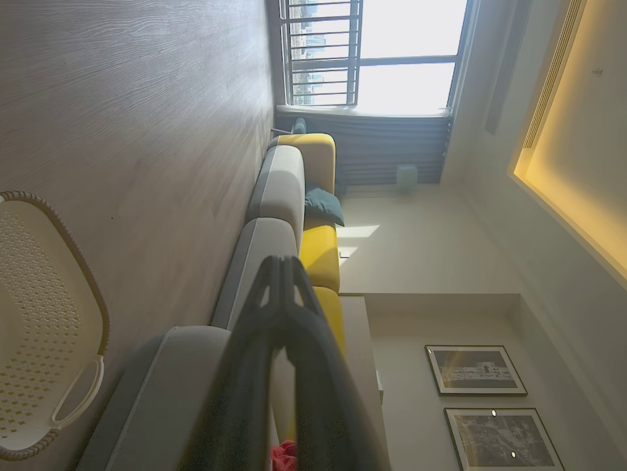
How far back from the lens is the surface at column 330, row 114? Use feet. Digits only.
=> 10.8
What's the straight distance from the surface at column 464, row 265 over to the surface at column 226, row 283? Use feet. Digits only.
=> 6.7
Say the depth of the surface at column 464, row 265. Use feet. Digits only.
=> 8.9
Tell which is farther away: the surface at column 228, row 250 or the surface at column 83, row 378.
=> surface at column 228, row 250
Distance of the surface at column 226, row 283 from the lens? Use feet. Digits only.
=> 4.9
